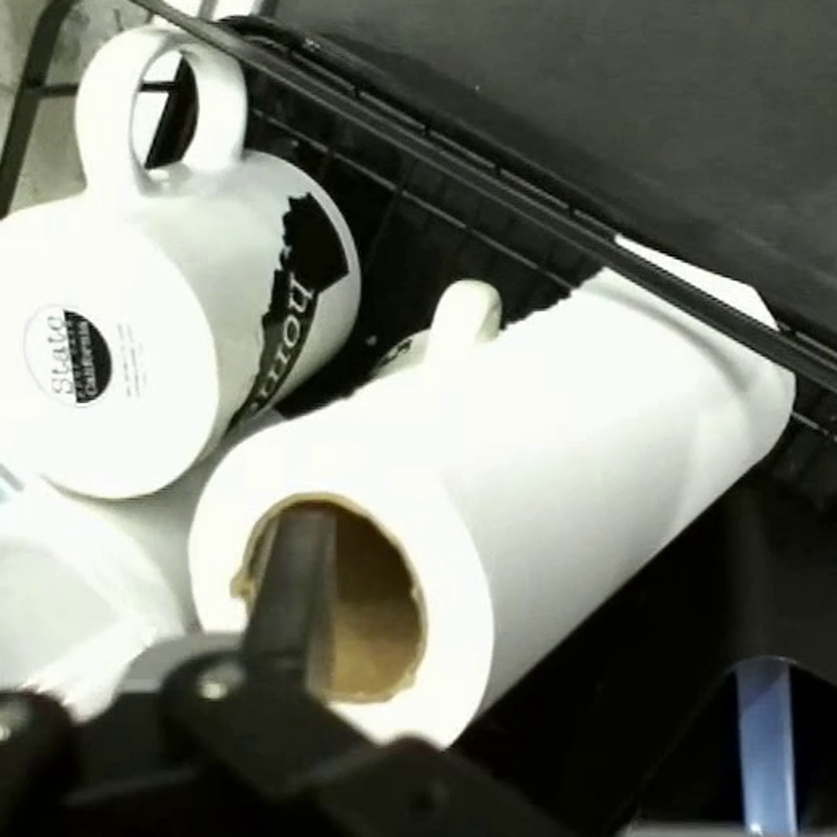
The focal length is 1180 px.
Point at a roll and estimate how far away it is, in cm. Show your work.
Location: (515, 465)
Edges: (384, 377), (594, 607)
Span in pixels = sqrt((594 - 384)^2 + (607 - 377)^2) = 311 px
Real span ≈ 6.1 cm
Distance = focal length * real span / span in pixels = 1180 * 6.1 / 311 = 23.1 cm
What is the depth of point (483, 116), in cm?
42.7
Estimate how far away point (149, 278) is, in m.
0.312
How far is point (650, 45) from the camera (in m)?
0.401
